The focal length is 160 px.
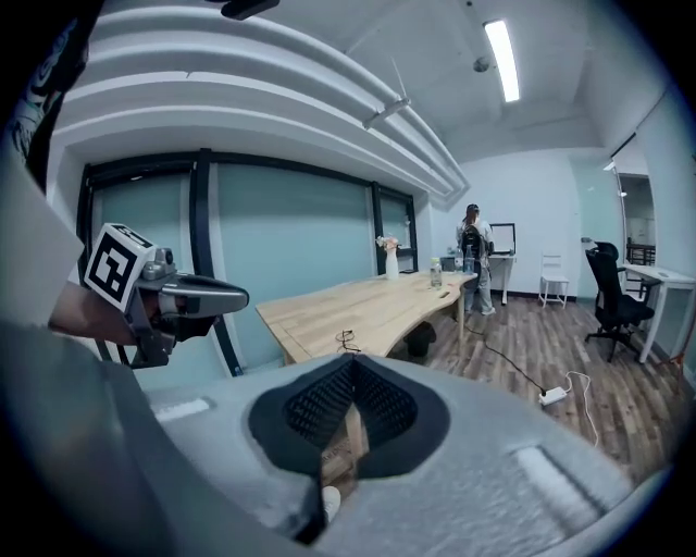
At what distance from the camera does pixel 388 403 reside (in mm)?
69

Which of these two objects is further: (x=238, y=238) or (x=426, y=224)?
(x=426, y=224)

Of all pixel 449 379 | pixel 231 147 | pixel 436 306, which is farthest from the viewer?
pixel 231 147

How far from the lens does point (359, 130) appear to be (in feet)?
3.17

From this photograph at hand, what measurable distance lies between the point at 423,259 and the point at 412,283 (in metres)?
1.79

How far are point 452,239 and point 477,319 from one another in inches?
70.86

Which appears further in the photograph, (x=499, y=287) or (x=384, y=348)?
(x=499, y=287)

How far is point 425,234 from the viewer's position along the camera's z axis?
2402 mm

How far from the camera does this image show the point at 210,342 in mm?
874

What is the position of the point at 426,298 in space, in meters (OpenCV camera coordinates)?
(0.324, 0.096, 0.657)

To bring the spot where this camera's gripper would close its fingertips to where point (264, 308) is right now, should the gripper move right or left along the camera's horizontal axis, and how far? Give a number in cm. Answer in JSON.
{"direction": "left", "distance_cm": 37.3}

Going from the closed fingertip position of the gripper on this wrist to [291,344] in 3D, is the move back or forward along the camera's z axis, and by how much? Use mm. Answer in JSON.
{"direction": "forward", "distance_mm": 276}

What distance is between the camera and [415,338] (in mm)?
1396

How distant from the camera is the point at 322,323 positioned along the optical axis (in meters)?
0.50

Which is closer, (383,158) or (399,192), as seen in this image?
(383,158)

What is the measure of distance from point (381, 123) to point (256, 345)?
76.89 inches

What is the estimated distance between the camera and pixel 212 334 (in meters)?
0.89

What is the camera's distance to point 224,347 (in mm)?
921

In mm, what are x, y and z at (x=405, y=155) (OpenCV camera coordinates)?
(569, -1259, 1440)

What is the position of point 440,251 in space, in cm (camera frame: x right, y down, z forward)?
(179.1, -47.7, 299.6)

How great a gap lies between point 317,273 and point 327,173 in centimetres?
87.3

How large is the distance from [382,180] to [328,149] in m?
0.92

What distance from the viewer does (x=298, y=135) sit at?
2.587 ft

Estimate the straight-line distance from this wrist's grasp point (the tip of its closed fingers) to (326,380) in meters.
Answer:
0.03

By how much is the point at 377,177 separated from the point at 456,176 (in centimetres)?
182.5

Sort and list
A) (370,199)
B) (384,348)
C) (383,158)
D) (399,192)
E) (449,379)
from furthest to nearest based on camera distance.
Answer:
(399,192) > (370,199) > (383,158) > (384,348) > (449,379)

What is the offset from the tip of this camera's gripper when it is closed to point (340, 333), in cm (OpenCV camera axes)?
(-1.9, 10.4, 32.7)
